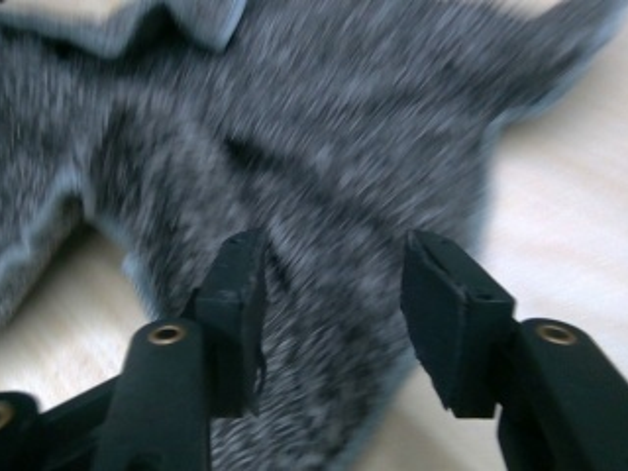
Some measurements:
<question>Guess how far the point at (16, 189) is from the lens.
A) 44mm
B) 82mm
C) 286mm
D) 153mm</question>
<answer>D)</answer>
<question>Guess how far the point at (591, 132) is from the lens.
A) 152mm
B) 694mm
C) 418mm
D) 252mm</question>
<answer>A)</answer>
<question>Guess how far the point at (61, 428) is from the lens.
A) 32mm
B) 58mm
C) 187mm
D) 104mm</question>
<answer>B)</answer>
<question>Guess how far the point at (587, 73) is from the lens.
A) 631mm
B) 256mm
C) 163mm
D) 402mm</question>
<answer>C)</answer>
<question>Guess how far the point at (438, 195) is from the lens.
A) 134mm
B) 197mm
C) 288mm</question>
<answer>A)</answer>
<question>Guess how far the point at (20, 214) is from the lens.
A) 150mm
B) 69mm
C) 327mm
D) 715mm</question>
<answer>A)</answer>
